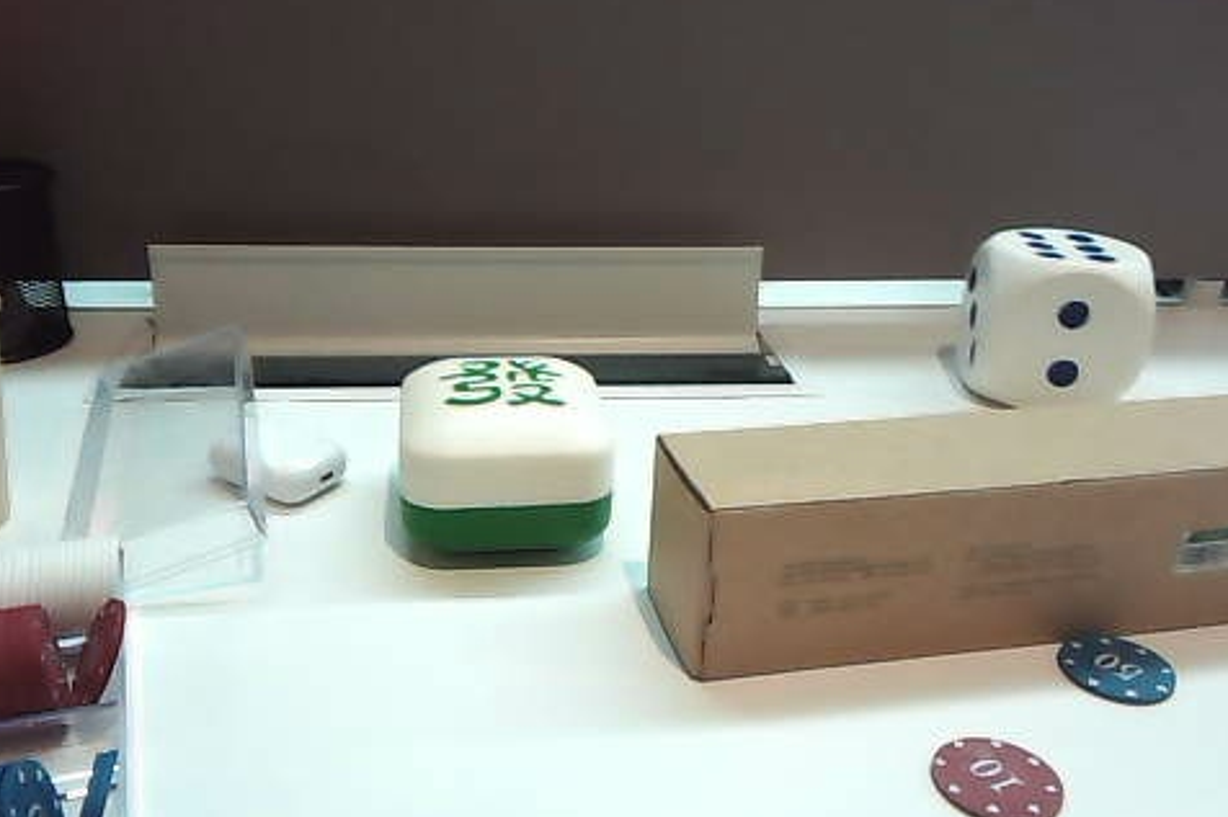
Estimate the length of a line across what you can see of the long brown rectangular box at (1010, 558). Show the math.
Physical size: about 8.8 cm
Opposite edges: (998, 411), (1017, 642)
Size in pixels = sqrt((1017 - 998)^2 + (642 - 411)^2) = 232 px
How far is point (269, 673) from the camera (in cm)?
40.6
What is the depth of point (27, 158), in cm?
69.4
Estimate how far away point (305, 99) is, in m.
0.688
